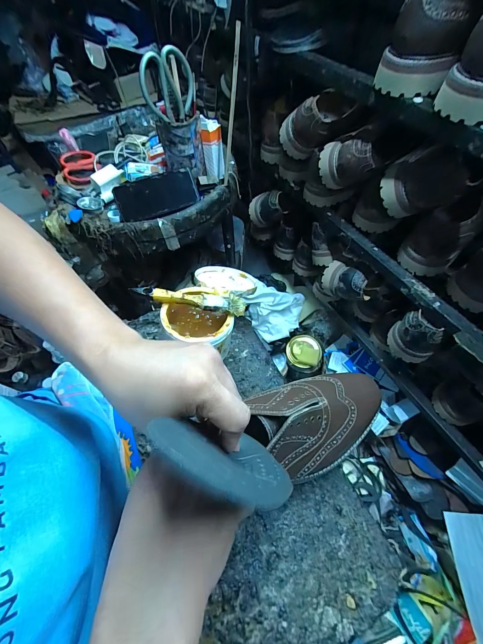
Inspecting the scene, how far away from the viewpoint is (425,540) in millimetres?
623

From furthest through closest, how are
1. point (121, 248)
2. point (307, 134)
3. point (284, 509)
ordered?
point (121, 248) → point (307, 134) → point (284, 509)

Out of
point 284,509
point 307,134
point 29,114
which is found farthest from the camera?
point 29,114

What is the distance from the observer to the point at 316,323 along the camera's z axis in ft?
2.607

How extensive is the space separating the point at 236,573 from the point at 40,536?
0.659 ft

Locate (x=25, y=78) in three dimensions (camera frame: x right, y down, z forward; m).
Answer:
(-0.850, -0.959, 1.079)

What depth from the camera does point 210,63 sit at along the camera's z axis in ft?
2.513

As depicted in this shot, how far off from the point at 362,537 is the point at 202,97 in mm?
1089

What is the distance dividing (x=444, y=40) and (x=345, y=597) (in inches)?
23.99

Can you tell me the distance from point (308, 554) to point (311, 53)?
728 millimetres

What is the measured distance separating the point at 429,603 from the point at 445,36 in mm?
1002

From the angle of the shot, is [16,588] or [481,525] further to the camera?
[481,525]

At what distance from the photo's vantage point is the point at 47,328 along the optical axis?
0.215 meters

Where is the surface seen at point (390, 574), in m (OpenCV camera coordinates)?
(0.159, 0.270, 0.292)

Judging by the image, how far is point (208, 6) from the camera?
0.655 meters

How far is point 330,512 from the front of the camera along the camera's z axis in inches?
12.90

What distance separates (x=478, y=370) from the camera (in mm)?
458

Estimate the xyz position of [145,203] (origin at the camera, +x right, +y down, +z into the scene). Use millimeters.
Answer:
(-193, -238, 551)

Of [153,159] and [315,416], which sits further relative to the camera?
[153,159]

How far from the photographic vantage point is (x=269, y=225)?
0.782 metres

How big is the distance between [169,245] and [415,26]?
0.465 meters

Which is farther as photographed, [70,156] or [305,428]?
[70,156]

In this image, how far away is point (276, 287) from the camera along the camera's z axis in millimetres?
847
